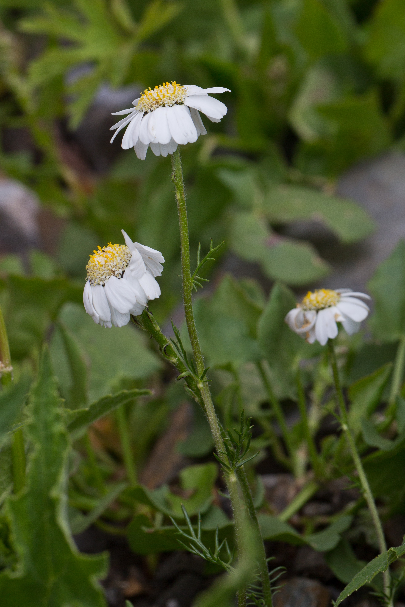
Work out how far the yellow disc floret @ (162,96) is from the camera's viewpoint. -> Approx. 16.2 centimetres
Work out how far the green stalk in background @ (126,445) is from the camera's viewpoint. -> Approx. 25.1 centimetres
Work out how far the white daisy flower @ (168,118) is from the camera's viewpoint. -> Approx. 15.8 centimetres
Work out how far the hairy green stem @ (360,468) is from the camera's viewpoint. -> Approx. 19.4 centimetres
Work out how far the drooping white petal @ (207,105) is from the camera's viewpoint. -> Approx. 15.9 centimetres
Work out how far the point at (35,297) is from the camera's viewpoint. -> Approx. 30.2 centimetres
